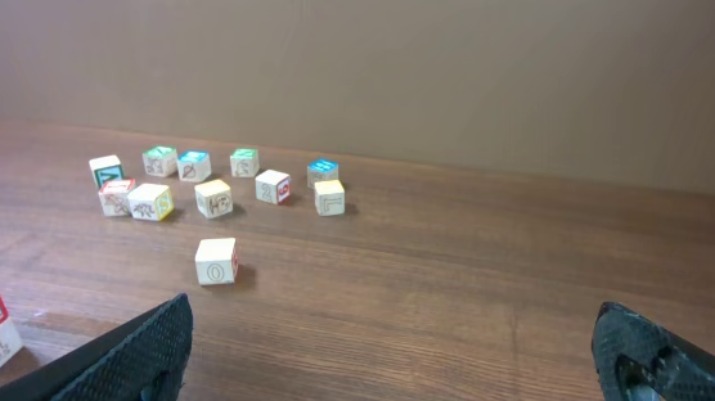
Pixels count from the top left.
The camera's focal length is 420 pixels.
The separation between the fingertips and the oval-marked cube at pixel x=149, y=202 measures 17.2 inches.
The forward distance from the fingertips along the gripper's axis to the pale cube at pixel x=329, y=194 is 13.9 inches.
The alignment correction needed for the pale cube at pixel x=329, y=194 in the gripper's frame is 3.0 inches to the left and 6.1 inches down.
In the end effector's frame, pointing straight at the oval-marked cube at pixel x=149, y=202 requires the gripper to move down.
